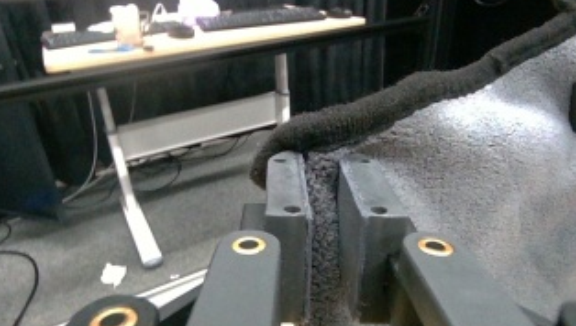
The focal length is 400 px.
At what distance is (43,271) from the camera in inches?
54.14

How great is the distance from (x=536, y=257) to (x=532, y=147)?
0.043m

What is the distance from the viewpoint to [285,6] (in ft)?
5.521

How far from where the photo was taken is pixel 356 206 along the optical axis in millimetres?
82

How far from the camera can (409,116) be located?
12.7 cm

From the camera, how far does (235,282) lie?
60 millimetres

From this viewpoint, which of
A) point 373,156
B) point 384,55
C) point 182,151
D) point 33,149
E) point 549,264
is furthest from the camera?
point 182,151

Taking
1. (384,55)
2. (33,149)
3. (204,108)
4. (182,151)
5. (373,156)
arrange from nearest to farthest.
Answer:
1. (373,156)
2. (33,149)
3. (384,55)
4. (204,108)
5. (182,151)

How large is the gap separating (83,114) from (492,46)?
163.9 cm

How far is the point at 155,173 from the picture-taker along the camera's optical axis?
6.345ft

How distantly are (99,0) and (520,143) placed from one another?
154.7 cm

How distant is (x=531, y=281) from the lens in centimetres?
15.4

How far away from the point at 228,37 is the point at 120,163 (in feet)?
2.233

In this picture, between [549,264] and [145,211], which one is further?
[145,211]

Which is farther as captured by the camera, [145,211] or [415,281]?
[145,211]

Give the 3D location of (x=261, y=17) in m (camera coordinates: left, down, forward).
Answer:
(0.094, -0.510, 1.388)

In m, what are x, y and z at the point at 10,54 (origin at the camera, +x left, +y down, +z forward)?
(0.825, -0.324, 1.153)

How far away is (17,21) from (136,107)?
0.549 m

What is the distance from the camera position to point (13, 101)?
2.691 feet

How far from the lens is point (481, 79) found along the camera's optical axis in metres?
0.147

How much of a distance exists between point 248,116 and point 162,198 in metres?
0.526

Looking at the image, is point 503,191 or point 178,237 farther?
point 178,237

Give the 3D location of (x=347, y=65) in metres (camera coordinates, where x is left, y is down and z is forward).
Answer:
(-0.353, -0.584, 2.377)
